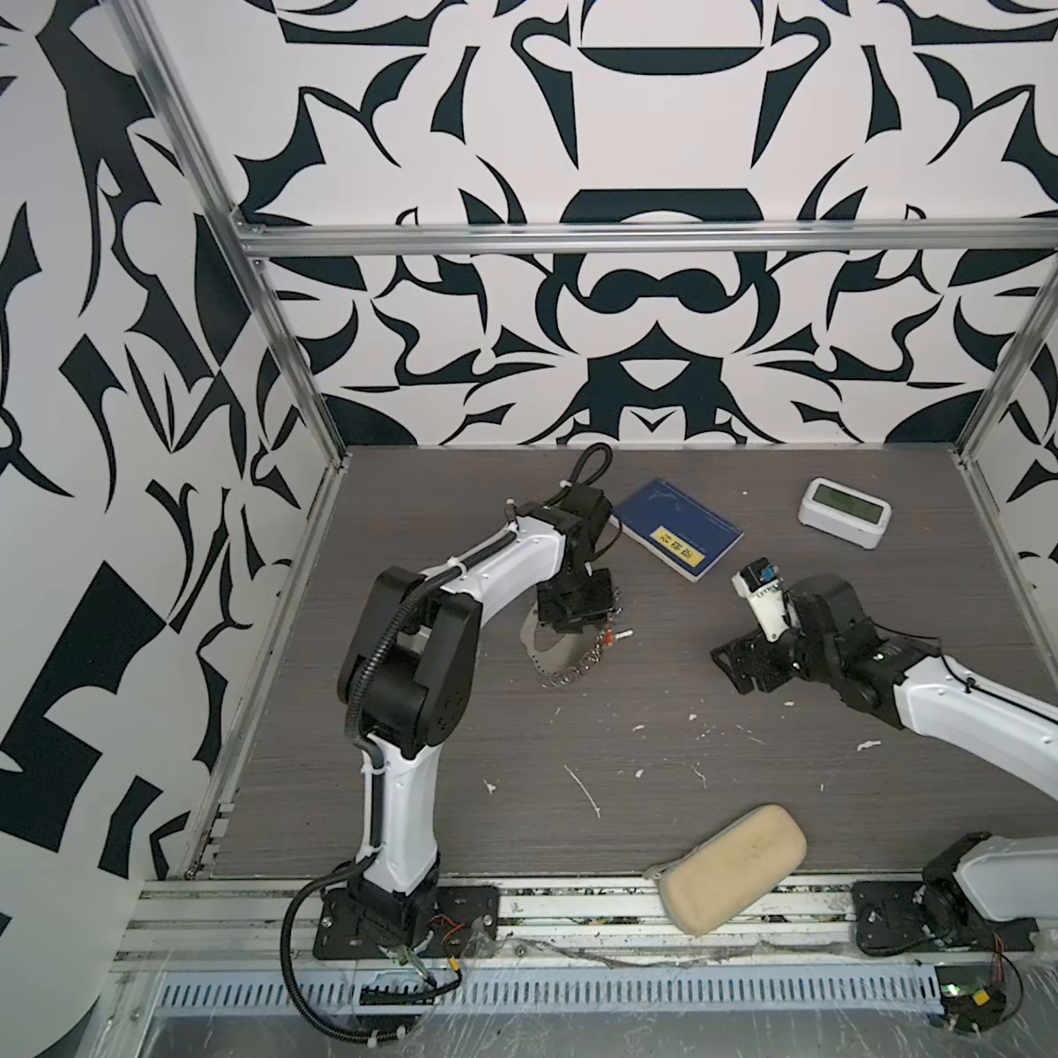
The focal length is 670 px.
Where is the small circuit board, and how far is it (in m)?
(972, 998), 0.717 m
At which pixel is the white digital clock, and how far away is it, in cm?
(861, 518), 107.0 cm
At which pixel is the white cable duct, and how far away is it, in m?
(175, 994), 0.714 m
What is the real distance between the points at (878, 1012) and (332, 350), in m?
1.161
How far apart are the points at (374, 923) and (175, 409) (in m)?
0.649
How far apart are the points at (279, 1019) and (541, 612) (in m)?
0.507
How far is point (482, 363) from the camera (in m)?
1.136
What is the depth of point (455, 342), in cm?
110.3
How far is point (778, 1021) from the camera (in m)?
0.699
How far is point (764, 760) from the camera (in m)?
0.878
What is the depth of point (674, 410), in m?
1.215
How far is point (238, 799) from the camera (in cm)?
85.6
